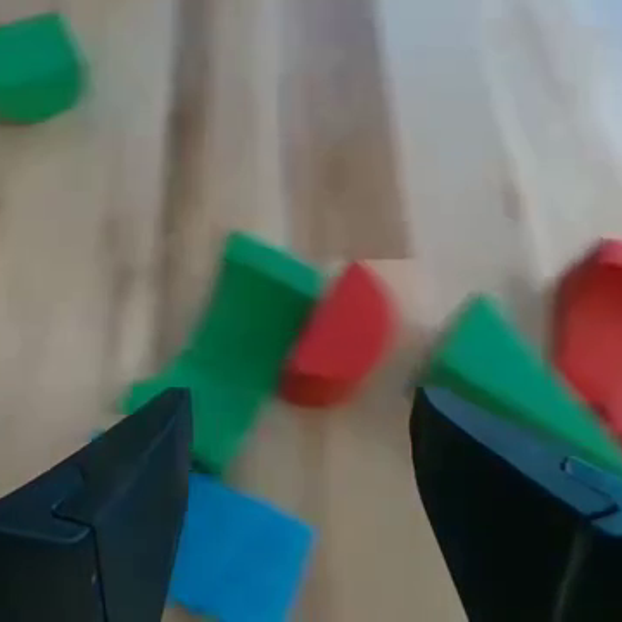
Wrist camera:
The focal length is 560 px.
Q: If I want a cropped picture showing the green block at (19, 57) without the blue block at (246, 545), should I cut from the left or right side?
A: Right
Q: Suppose the blue block at (246, 545) gets carried past the green block at (19, 57) to its far side. Would it go right or left across the image?
A: Left
Q: A scan reads the image's pixels row by row starting from the top. Which does it reach first, the green block at (19, 57) or the blue block at (246, 545)?
A: The green block
